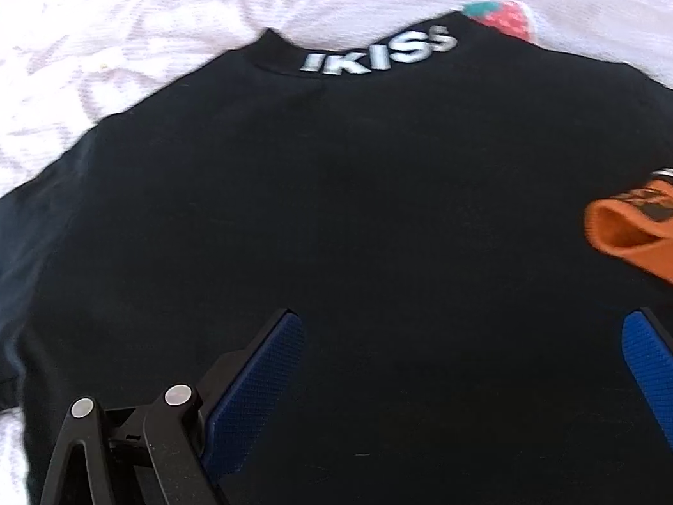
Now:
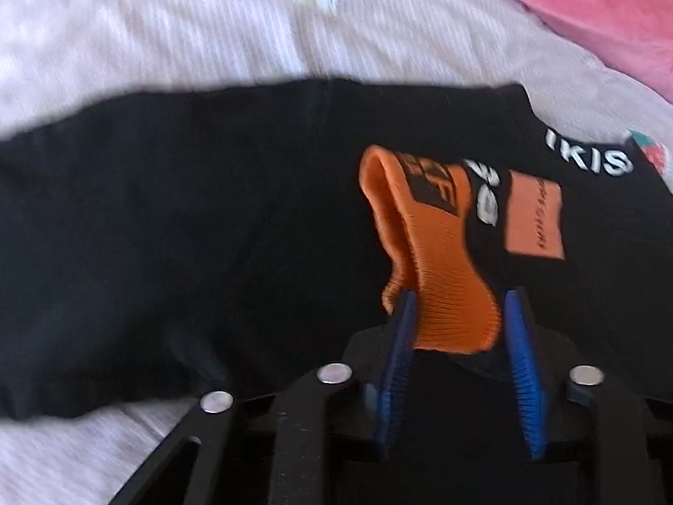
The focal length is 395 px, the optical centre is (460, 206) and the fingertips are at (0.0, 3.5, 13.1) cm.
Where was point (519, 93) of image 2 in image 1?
[266, 37]
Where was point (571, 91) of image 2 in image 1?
[371, 1]
